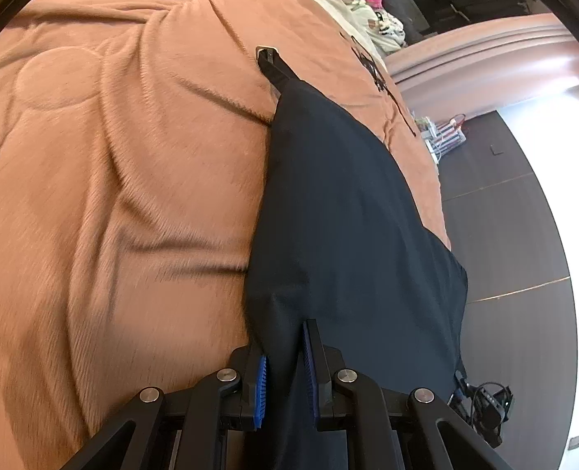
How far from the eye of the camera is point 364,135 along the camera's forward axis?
18.6cm

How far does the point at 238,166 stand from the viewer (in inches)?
4.96

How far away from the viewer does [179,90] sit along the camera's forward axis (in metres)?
0.11

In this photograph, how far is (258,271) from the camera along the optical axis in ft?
0.35

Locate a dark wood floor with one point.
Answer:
(509, 230)

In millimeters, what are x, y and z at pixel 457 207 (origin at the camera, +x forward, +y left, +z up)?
(1346, -1059, 201)

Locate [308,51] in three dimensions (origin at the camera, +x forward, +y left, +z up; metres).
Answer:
(0.261, -0.025, 0.237)

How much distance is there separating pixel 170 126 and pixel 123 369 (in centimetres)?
10.2

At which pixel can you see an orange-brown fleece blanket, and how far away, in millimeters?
(98,180), 70 millimeters

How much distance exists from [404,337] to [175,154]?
0.608ft

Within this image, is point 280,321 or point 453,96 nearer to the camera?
point 280,321

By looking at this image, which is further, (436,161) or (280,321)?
(436,161)

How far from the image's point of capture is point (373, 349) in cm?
14.0

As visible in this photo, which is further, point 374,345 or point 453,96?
point 453,96

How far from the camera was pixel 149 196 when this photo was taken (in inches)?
3.21

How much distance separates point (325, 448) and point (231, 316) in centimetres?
8.7

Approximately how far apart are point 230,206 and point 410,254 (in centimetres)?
14.5

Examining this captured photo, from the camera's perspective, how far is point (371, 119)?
0.34 metres

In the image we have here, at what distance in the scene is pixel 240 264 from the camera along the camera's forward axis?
0.11 metres
